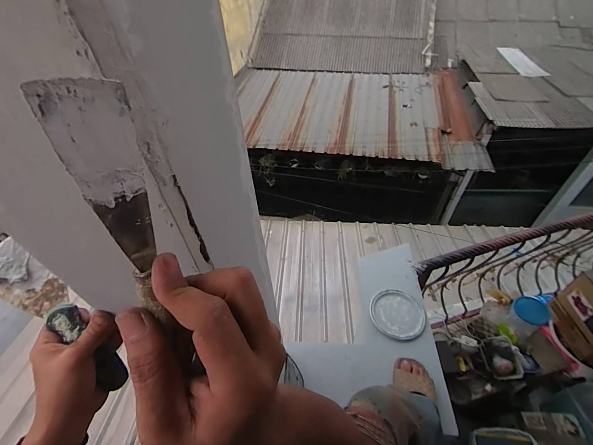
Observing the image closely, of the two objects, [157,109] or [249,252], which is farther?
[249,252]

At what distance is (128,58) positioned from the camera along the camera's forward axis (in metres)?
0.144

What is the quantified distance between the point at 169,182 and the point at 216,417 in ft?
0.442

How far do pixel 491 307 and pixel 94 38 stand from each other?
80.85 inches

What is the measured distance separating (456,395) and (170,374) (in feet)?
5.395

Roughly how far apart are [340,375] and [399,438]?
0.502 meters

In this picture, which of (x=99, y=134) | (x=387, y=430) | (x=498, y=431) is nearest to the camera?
(x=99, y=134)

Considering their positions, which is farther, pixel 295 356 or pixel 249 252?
pixel 295 356

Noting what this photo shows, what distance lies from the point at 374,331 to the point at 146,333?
0.954 meters

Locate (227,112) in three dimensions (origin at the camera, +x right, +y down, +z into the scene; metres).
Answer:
(-0.069, -0.111, 0.299)

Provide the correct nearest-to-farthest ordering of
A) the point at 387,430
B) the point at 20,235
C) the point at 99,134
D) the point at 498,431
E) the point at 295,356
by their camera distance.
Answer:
the point at 99,134 < the point at 20,235 < the point at 387,430 < the point at 295,356 < the point at 498,431

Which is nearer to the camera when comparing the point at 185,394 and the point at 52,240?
the point at 185,394

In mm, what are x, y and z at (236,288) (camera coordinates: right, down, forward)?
(-31, 34, 153)

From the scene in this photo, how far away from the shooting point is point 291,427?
22.1cm

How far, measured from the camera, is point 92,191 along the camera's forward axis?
12.6 cm

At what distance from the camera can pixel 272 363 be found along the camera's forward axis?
0.155m

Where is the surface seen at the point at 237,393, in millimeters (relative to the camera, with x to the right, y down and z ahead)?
(-28, 80, 138)

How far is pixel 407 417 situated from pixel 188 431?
0.469 m

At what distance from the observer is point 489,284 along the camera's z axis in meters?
1.737

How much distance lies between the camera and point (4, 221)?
0.201 meters

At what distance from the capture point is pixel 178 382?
151mm

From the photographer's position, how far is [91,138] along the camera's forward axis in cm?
12.5

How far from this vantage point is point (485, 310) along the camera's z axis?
61.92 inches
